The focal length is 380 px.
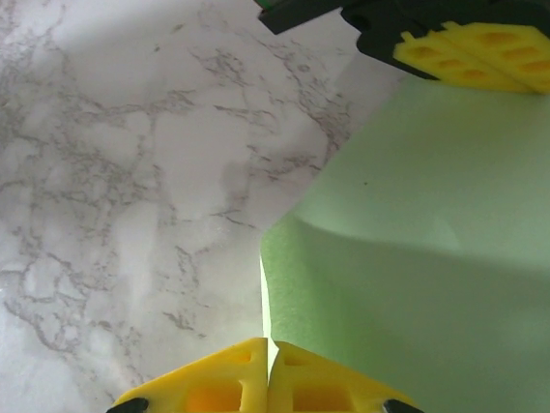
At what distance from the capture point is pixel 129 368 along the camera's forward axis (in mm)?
121

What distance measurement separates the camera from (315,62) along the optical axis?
0.542 feet

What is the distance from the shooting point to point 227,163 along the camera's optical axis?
15.0 centimetres

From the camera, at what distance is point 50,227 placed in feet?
0.51

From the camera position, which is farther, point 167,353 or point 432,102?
point 432,102

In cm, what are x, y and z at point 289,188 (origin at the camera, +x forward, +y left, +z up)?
(13.9, -0.5, 0.7)

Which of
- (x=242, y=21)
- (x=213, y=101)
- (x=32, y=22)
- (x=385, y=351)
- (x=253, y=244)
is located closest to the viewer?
(x=385, y=351)

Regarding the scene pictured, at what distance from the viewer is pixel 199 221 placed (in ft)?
0.46

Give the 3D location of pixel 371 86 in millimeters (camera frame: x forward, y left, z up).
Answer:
(152, -38, 47)

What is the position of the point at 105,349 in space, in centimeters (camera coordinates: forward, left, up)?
(12.6, 5.7, -4.8)

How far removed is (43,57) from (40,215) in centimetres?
11.0

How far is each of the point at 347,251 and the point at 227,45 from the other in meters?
0.12

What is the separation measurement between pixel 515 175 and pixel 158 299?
0.12 metres

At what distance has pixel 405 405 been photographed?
6.1cm

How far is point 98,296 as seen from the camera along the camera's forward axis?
0.14 metres

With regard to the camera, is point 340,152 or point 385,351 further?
point 340,152

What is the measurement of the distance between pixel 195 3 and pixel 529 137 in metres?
0.17

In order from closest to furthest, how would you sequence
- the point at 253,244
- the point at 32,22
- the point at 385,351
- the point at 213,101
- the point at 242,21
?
the point at 385,351
the point at 253,244
the point at 213,101
the point at 242,21
the point at 32,22

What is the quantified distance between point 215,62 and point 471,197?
12.6 centimetres

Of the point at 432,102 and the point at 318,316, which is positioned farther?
the point at 432,102

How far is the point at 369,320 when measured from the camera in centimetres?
11.2

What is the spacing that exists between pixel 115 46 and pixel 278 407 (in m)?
0.20

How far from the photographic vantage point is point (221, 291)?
0.13m
